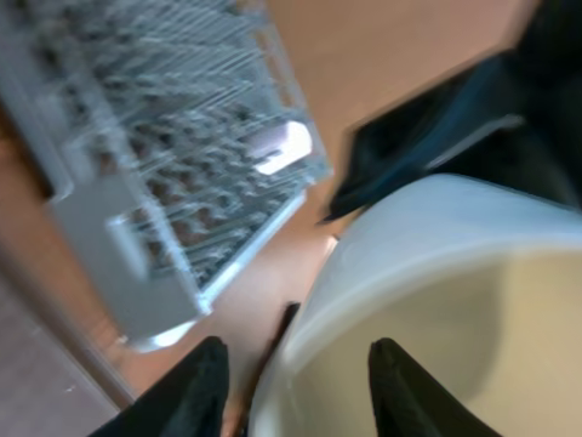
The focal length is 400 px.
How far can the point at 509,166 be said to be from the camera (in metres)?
0.15

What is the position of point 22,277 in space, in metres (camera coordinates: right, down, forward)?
(-0.211, 0.046, 0.311)

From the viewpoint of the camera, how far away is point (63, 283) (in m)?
0.34

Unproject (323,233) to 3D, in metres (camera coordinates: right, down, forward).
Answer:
(0.076, 0.035, 0.927)

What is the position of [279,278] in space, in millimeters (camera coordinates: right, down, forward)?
(-19, 103, 680)

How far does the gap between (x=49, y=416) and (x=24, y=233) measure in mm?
145

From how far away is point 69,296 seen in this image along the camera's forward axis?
33.8cm

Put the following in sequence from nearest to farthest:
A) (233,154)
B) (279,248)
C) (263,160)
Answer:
(233,154) → (263,160) → (279,248)

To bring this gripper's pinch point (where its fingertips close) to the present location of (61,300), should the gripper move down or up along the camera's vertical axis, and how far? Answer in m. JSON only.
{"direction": "down", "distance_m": 0.034}

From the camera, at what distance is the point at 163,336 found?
0.36 metres

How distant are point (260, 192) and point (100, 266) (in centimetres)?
28.9

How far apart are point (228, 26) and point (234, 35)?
18 millimetres

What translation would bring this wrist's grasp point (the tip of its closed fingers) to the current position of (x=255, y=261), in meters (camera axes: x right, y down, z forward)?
(-0.057, 0.035, 0.535)

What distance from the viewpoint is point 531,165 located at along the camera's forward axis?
0.15 m

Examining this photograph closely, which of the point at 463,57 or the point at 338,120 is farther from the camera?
the point at 338,120

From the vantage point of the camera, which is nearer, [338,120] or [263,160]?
[263,160]

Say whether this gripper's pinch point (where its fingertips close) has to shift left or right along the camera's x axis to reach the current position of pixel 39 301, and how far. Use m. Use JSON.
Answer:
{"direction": "left", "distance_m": 0.202}

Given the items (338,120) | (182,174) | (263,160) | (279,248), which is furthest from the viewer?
(338,120)

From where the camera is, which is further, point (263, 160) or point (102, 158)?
point (263, 160)

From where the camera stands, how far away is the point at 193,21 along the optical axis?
548 millimetres

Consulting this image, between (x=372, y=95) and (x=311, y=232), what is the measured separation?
0.31 metres

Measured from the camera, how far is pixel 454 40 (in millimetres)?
730

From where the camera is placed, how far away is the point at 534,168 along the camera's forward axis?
0.477 ft

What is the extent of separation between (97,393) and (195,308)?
109 millimetres

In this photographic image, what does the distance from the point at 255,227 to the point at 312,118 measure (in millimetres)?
344

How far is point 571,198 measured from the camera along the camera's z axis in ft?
0.47

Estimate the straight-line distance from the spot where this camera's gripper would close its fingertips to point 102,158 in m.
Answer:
0.28
